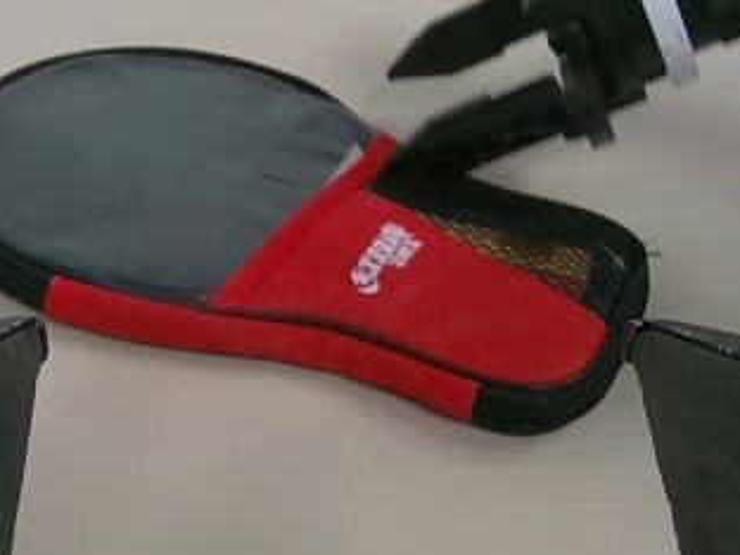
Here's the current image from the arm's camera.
Q1. So how far away from us is the red logo panel seen at (390, 266) in this picture?
A1. Roughly 32.7 cm.

Q2. Answer this for the image: the surface at (273, 134) closer to the camera than the surface at (50, 297)? Write 1 for yes and 0 for no.
A2. 0

Q3. Find the depth of the surface at (24, 209).
A3. Roughly 32.1 cm.

